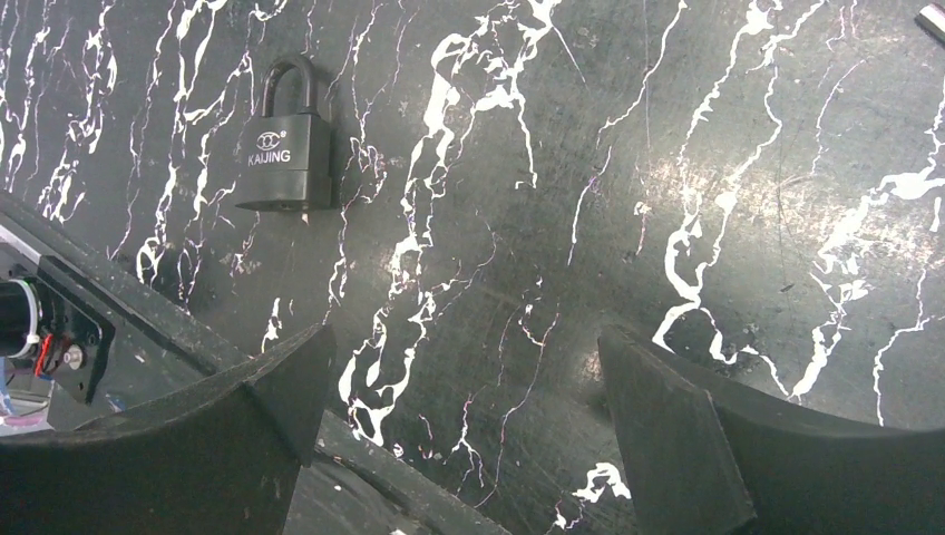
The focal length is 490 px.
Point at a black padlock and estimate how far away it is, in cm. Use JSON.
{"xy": [283, 184], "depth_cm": 25.3}
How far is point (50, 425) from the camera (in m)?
0.408
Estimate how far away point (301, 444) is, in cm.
12.2
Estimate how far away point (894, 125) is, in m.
0.166
